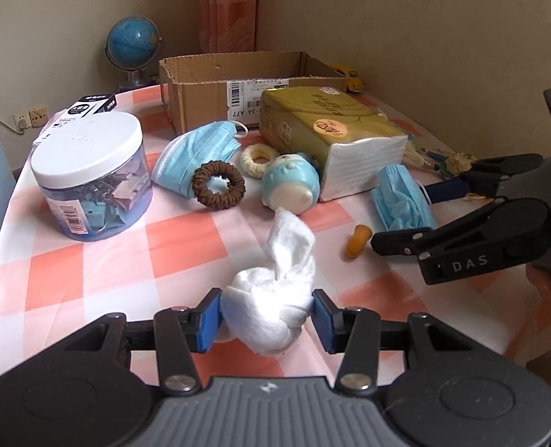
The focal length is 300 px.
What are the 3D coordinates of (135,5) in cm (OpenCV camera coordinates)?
(-55.4, -88.2, 86.0)

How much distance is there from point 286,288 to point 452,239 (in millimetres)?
107

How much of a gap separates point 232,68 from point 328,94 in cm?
18.7

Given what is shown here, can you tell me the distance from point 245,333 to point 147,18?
1.299m

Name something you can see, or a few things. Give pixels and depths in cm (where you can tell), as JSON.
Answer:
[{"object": "cream ring", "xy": [257, 158]}, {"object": "clip jar", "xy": [91, 172], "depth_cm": 17.5}, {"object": "brown hair tie", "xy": [218, 184]}, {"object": "open cardboard box", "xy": [207, 88], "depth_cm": 28.9}, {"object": "bunched white sock", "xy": [287, 252], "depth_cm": 15.0}, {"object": "pale blue round toy", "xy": [292, 186], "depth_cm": 21.9}]

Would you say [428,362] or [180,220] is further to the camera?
[180,220]

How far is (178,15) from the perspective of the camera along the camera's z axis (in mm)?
977

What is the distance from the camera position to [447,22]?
31.0cm

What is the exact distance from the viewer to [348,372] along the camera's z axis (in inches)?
2.55

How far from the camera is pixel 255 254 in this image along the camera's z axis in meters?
0.215

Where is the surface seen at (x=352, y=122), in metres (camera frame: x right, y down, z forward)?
(0.070, -0.092, 0.254)

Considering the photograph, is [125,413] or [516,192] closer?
[125,413]

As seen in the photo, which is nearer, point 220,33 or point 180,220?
point 180,220

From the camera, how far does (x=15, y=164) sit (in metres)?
0.988

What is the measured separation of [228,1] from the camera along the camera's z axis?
70.2 cm

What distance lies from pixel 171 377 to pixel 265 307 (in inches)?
2.63

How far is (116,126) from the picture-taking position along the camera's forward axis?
210mm

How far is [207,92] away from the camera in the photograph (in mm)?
293
